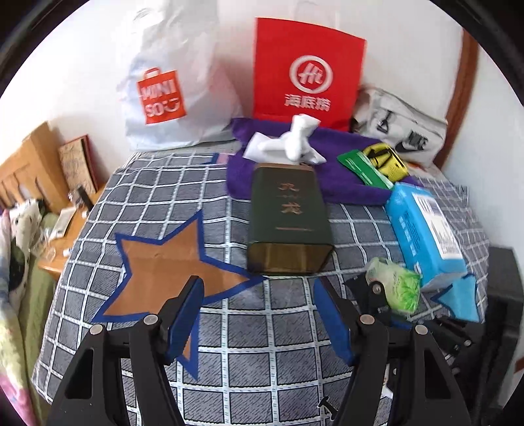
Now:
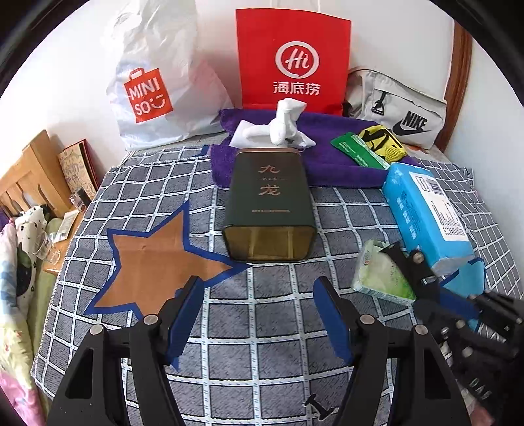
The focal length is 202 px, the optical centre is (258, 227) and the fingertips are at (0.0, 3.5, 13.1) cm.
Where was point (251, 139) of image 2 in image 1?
[265, 153]
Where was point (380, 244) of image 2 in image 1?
[385, 260]
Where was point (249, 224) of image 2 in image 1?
[274, 241]
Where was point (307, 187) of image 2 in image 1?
[324, 207]
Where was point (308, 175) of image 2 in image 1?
[322, 193]
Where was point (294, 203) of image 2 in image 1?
[314, 222]
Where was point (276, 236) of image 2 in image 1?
[290, 250]
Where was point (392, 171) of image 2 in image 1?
[395, 191]
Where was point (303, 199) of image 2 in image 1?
[322, 218]
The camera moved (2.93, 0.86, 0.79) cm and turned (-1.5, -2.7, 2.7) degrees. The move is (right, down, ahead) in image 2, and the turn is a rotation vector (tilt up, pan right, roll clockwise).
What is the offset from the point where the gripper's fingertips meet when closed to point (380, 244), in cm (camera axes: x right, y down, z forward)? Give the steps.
Match in image 1: (385, 260)
Lens distortion: too large to triangulate
Estimated depth ≈ 18.3 cm
Right of the camera ≈ 12.8 cm
Down from the camera ≈ 1.7 cm
Offset = (right, down, depth) - fingertips = (12.8, 1.7, 18.3) - (0.0, 3.5, 13.1) = (12.8, -1.8, 5.2) cm
Would the fingertips close on that exact spot? no
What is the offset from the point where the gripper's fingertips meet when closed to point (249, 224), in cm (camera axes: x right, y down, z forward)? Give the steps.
Match in image 1: (274, 241)
Lens distortion: small
Corrected for the turn = (274, 241) rotated by (1.5, 2.7, -2.7) degrees = (284, 235)
Disparity in x = 284 - 249 = 35 px
Pixels from centre = 284 - 258 = 26 px
Depth = (focal length * move right - pixels from centre * move ahead) / disparity = (202 * 2.93 - 26 * 0.79) / 35 = (591.86 - 20.54) / 35 = 571.32 / 35 = 16.3 cm
Right of the camera = (x - centre x) * depth / focal length = (249 - 258) * 16.3 / 202 = -0.7 cm
Down from the camera = (y - centre y) * depth / focal length = (224 - 227) * 16.3 / 202 = -0.2 cm
Offset = (right, down, depth) - fingertips = (-0.7, -0.2, 16.3) - (0.0, 3.5, 13.1) = (-0.7, -3.7, 3.2) cm
Would the fingertips close on that exact spot? no
